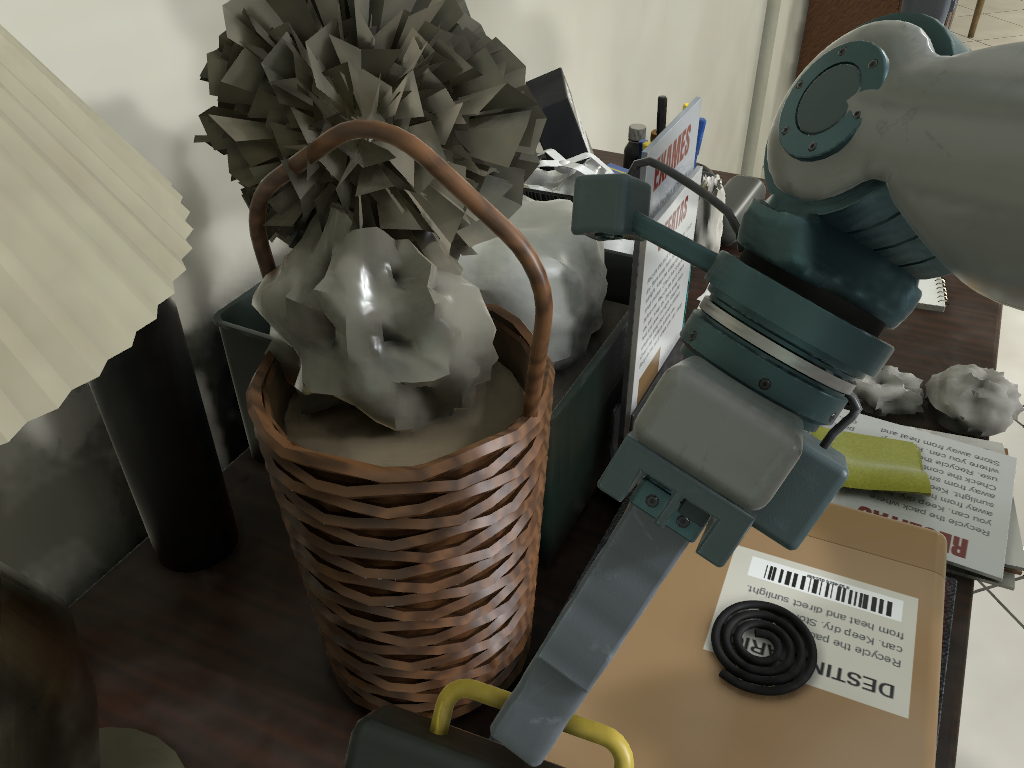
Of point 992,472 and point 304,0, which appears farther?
point 992,472

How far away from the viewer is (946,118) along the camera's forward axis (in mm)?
237

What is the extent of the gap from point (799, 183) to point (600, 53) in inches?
51.98

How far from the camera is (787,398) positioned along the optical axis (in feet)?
0.945

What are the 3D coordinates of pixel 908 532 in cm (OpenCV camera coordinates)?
(31.8, 11.9, 69.4)

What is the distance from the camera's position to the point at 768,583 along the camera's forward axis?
654 mm

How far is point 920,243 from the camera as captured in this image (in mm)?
282

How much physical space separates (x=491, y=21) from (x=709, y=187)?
1.177 ft

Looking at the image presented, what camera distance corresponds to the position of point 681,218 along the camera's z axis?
28.62 inches

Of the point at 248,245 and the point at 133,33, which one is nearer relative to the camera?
the point at 133,33

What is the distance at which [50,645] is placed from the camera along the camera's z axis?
1.448ft

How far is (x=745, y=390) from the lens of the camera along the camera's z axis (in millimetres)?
283

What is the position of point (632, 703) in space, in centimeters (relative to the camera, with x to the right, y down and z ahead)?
(8.0, 21.2, 57.4)

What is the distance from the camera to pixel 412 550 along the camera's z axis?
51.1 cm

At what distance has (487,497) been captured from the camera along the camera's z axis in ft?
1.659

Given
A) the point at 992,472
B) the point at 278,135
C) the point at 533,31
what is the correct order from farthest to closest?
1. the point at 533,31
2. the point at 992,472
3. the point at 278,135

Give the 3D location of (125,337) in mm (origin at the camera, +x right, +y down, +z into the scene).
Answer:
(-128, -15, 286)

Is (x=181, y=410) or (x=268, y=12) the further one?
(x=181, y=410)

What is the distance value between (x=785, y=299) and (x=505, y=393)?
300 mm

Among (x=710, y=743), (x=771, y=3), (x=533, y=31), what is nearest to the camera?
(x=710, y=743)

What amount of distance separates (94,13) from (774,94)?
259.3cm

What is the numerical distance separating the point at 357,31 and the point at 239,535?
1.600ft

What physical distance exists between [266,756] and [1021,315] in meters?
2.553
